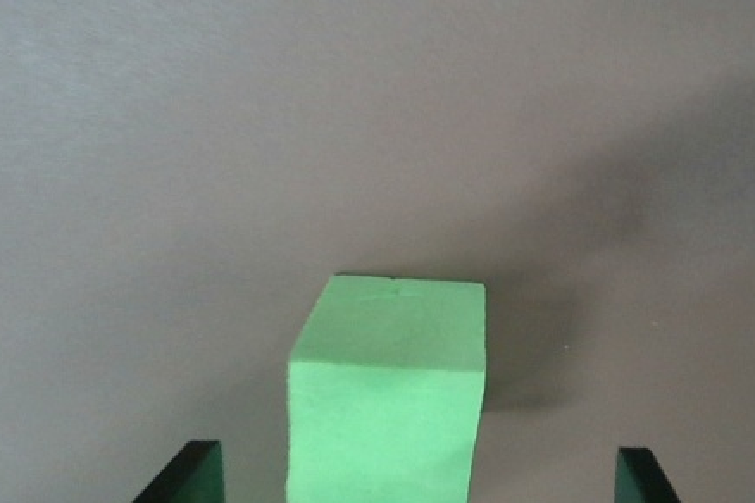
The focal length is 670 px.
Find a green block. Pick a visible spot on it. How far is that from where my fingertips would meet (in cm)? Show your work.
Where the fingertips would meet: pixel (420, 480), depth: about 16.4 cm
Green block: pixel (390, 353), depth: about 20.0 cm
Forward = object depth - fingertip depth = 20.0 - 16.4 = 3.6 cm
Right of the fingertips: about -1.1 cm
Down from the fingertips: about -2.4 cm
Straight-line distance = sqrt(forward^2 + right^2 + down^2) = sqrt(3.6^2 + (-1.1)^2 + (-2.4)^2) = 4.5 cm
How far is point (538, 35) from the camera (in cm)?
21.8
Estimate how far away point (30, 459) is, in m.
0.29
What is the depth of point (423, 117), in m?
0.23
